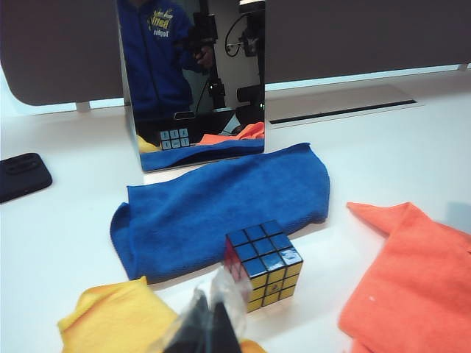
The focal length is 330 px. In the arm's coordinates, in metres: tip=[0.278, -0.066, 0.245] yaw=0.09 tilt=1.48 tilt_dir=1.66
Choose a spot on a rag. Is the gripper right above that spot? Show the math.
Rag: pixel (221, 207)
Where the gripper would land: below the picture
Offset right in the picture ~ -0.014 m
Offset up in the picture ~ 0.279 m
Picture right, in the arm's axes = (cos(yaw), sin(yaw)) = (cos(0.09), sin(0.09)) = (0.996, 0.090)
Picture up, in the arm's axes = (-sin(yaw), cos(yaw)) = (-0.090, 0.996)
Move = offset right * picture right + offset up * picture up = -0.014 * (0.996, 0.090) + 0.279 * (-0.090, 0.996) = (-0.039, 0.277) m
New position = tip + move = (0.278, -0.066) + (-0.039, 0.277) = (0.239, 0.211) m
Distance to move = sqrt((-0.039)**2 + 0.277**2) = 0.280 m
Lined up (within 0.02 m)? 0.280 >= 0.02, so no
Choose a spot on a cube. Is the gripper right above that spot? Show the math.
Cube: pixel (264, 263)
Where the gripper would land: below the picture
Offset right in the picture ~ 0.033 m
Offset up in the picture ~ 0.153 m
Picture right, in the arm's axes = (cos(yaw), sin(yaw)) = (cos(0.09), sin(0.09)) = (0.996, 0.090)
Picture up, in the arm's axes = (-sin(yaw), cos(yaw)) = (-0.090, 0.996)
Move = offset right * picture right + offset up * picture up = 0.033 * (0.996, 0.090) + 0.153 * (-0.090, 0.996) = (0.019, 0.155) m
New position = tip + move = (0.278, -0.066) + (0.019, 0.155) = (0.297, 0.089) m
Distance to move = sqrt(0.019**2 + 0.155**2) = 0.156 m
Lined up (within 0.02 m)? 0.156 >= 0.02, so no
